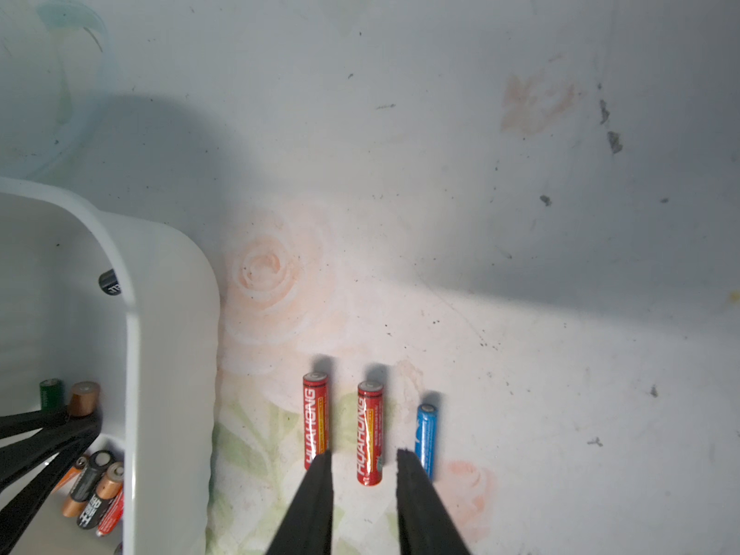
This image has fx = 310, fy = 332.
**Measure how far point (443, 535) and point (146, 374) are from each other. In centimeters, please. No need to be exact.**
12 cm

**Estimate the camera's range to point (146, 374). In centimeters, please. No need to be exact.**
12 cm

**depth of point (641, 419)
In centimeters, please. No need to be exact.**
15 cm

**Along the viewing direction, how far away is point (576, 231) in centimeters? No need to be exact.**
14 cm

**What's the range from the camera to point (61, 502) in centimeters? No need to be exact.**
21 cm

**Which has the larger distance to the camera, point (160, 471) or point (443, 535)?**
point (160, 471)

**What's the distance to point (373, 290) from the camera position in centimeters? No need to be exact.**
16 cm

